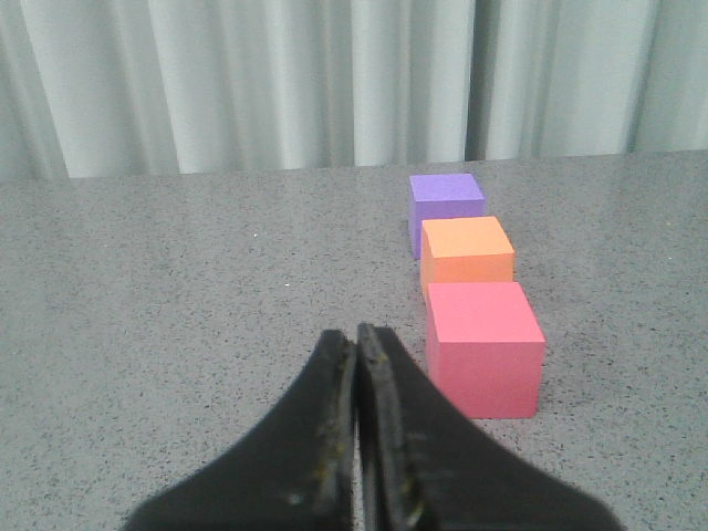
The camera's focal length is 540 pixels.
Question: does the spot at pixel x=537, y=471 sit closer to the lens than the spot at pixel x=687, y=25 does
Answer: yes

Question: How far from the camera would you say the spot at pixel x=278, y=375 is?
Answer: Maybe 37.2 cm.

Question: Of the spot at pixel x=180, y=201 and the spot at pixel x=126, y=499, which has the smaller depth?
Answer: The spot at pixel x=126, y=499 is in front.

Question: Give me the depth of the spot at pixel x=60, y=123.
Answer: Somewhere near 67.3 cm.

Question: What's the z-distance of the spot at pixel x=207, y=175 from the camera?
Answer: The camera is 70.4 cm from the spot at pixel x=207, y=175.

